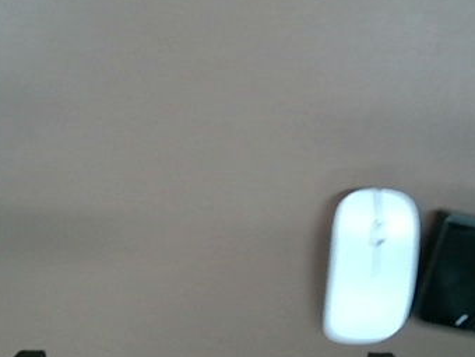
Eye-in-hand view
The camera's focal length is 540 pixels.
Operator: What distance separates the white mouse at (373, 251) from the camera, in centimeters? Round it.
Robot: About 36 centimeters from the camera.
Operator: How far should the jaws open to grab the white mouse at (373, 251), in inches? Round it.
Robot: Approximately 2 inches.
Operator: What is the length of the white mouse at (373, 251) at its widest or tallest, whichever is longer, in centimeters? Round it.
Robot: My estimate is 11 centimeters.
